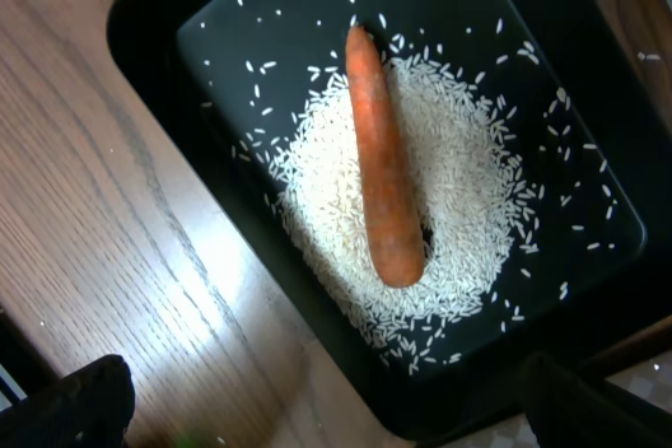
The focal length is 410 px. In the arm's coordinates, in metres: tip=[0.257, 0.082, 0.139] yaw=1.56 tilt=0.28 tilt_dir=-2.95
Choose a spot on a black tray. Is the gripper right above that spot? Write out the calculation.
Black tray: at (643, 279)
Where the gripper would land: (335, 242)
Error right in the picture ≈ 0.166 m
Error up in the picture ≈ -0.013 m
Picture right, in the arm's axes = (cos(yaw), sin(yaw)) = (cos(1.56), sin(1.56)) = (0.011, 1.000)
Picture up, in the arm's axes = (-sin(yaw), cos(yaw)) = (-1.000, 0.011)
Move = error right * picture right + error up * picture up = 0.166 * (0.011, 1.000) + (-0.013) * (-1.000, 0.011) = (0.015, 0.166) m
Target = tip + move = (0.257, 0.082) + (0.015, 0.166) = (0.272, 0.248) m
Length of the move = sqrt(0.015^2 + 0.166^2) = 0.167 m
Lined up (within 0.02 m)? 0.167 >= 0.02, so no
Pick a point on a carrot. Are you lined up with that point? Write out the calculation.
Carrot: at (391, 215)
Where the gripper would land: (335, 242)
Error right in the picture ≈ 0.028 m
Error up in the picture ≈ 0.020 m
Picture right, in the arm's axes = (cos(yaw), sin(yaw)) = (cos(1.56), sin(1.56)) = (0.011, 1.000)
Picture up, in the arm's axes = (-sin(yaw), cos(yaw)) = (-1.000, 0.011)
Move = error right * picture right + error up * picture up = 0.028 * (0.011, 1.000) + 0.020 * (-1.000, 0.011) = (-0.020, 0.028) m
Target = tip + move = (0.257, 0.082) + (-0.020, 0.028) = (0.237, 0.110) m
Length of the move = sqrt((-0.020)^2 + 0.028^2) = 0.034 m
Lined up (within 0.02 m)? 0.034 >= 0.02, so no
